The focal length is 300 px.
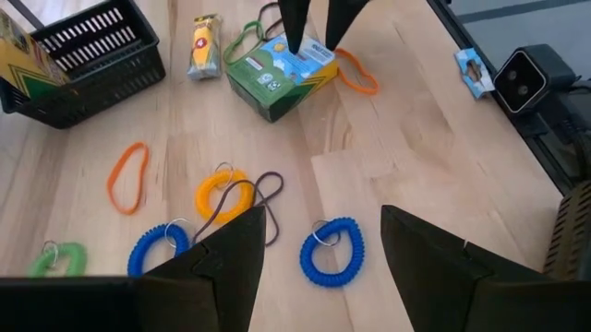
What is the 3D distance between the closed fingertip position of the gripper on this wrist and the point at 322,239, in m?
0.14

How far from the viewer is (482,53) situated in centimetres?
32.4

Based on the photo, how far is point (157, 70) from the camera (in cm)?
33.4

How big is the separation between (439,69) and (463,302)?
12.45 inches

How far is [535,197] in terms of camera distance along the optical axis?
24.6cm

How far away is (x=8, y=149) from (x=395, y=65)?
432mm

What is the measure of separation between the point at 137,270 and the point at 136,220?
0.05m

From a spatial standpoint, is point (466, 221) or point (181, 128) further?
point (181, 128)

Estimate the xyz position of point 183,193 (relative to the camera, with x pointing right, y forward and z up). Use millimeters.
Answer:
(-106, 276, -23)

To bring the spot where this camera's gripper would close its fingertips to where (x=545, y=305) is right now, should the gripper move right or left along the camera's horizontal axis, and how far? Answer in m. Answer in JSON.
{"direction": "right", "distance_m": 0.027}

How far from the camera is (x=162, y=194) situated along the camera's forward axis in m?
0.28

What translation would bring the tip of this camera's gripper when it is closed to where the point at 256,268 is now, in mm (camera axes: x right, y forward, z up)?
(-23, -18, -12)

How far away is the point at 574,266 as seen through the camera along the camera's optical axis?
0.18 metres

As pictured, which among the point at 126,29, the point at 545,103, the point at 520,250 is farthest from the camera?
the point at 126,29

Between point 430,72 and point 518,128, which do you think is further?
point 430,72

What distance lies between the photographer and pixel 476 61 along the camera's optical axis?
0.31 metres

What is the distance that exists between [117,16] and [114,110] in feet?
0.39

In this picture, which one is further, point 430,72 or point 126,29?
point 126,29

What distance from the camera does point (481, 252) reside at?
6.9 cm

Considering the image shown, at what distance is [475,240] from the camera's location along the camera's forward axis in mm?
234

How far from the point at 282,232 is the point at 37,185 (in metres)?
0.25

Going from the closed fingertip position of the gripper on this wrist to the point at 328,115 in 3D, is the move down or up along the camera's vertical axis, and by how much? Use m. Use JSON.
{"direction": "up", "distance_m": 0.073}

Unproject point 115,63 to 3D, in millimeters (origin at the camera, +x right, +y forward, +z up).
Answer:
(-182, 297, 106)

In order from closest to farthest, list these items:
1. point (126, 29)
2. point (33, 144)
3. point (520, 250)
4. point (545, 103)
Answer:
1. point (520, 250)
2. point (545, 103)
3. point (33, 144)
4. point (126, 29)

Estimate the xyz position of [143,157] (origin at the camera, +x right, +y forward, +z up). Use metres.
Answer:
(-0.155, 0.299, 0.011)

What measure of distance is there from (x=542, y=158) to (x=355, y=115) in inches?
6.65

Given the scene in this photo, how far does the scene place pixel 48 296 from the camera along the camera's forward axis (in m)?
0.03
